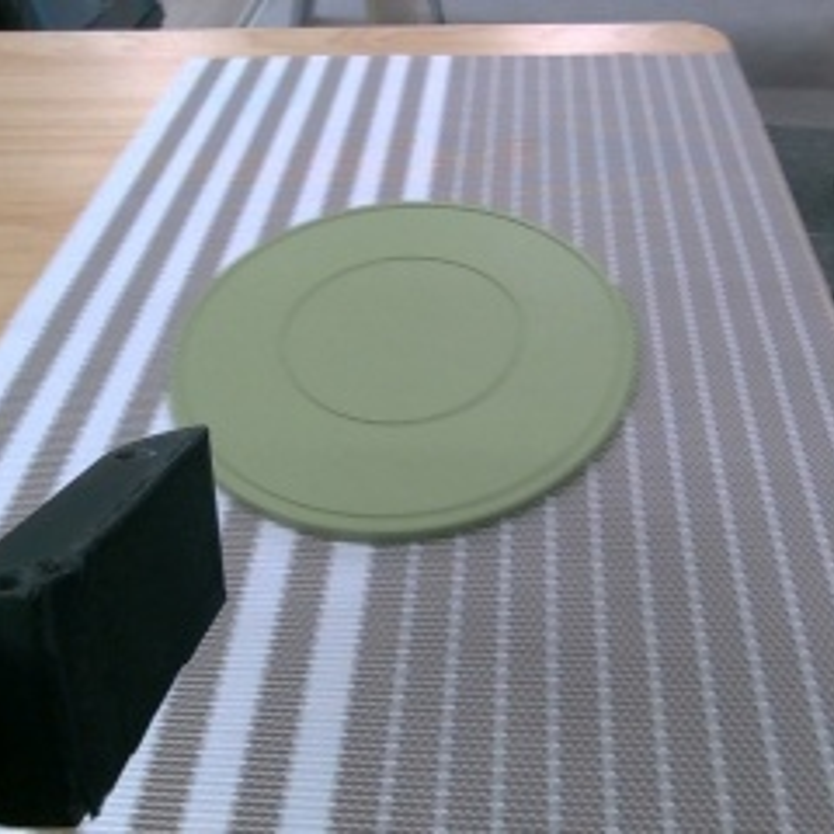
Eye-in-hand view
In the real world, how wide is the green plate? Roughly is fine. Say it as you would aloud.
=> Six inches
What's the range from the camera to the placemat? Roughly is fine. Say it as you would aloud.
=> Eight inches
How long would a straight line from the green plate at column 404, row 373 to the placemat at column 592, row 668 be? Roughly is fine. Say it as you would aloud.
=> Four inches
i need the depth for the green plate
Roughly is fine. Say it as you would aloud.
=> Ten inches
